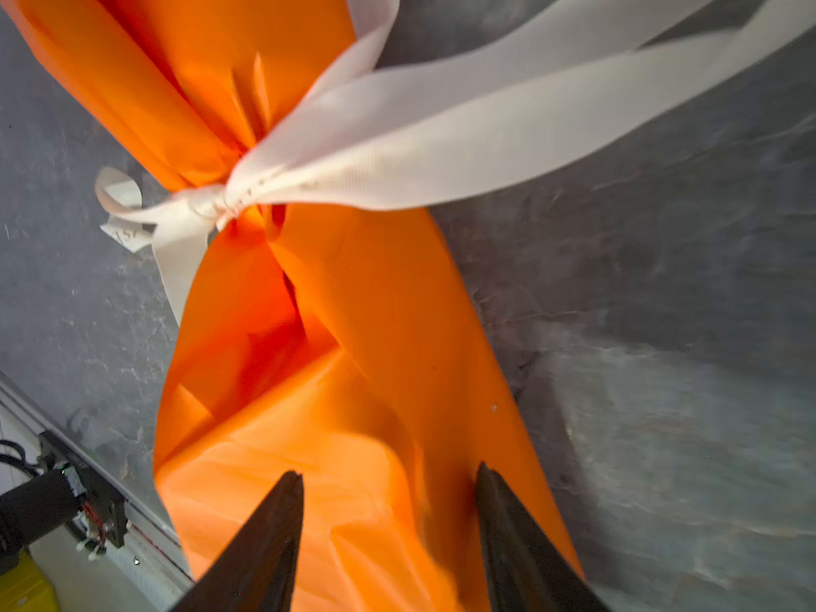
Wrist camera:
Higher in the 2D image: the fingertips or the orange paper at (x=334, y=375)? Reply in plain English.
The orange paper at (x=334, y=375) is higher in the 2D image.

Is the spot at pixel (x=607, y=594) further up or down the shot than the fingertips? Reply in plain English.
The spot at pixel (x=607, y=594) is further down in the shot.

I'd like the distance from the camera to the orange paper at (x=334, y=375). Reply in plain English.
It's 98 mm away.

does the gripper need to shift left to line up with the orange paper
Yes.

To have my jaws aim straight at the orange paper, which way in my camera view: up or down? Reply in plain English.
That's a move up.

